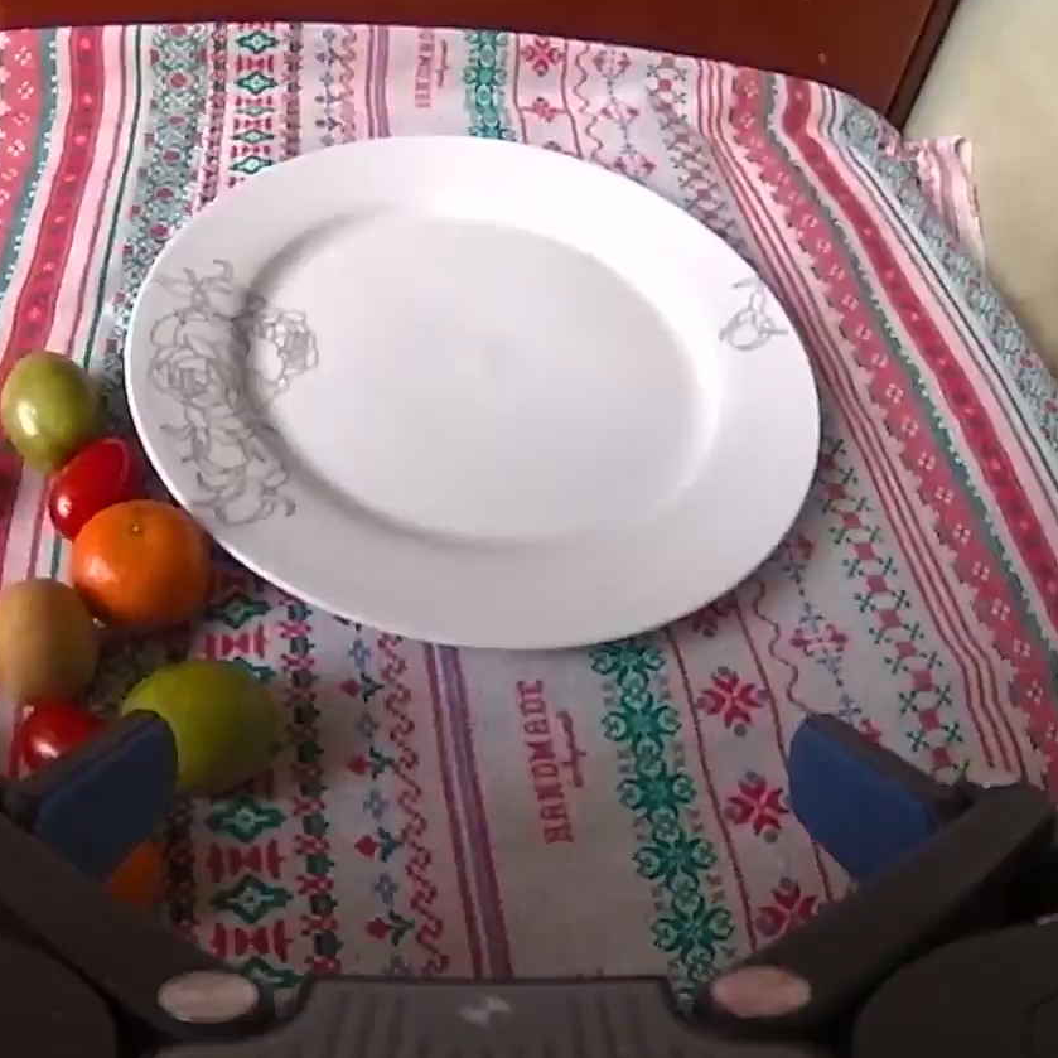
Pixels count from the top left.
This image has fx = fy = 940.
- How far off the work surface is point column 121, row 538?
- about 23 mm
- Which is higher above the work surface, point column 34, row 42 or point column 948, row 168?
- point column 34, row 42
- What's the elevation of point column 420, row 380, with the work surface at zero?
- about 0 mm
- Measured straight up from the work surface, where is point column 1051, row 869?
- about 132 mm
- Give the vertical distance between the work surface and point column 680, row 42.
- about 29 mm
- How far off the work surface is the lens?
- about 203 mm
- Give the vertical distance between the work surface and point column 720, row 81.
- about 18 mm
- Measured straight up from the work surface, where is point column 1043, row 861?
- about 132 mm
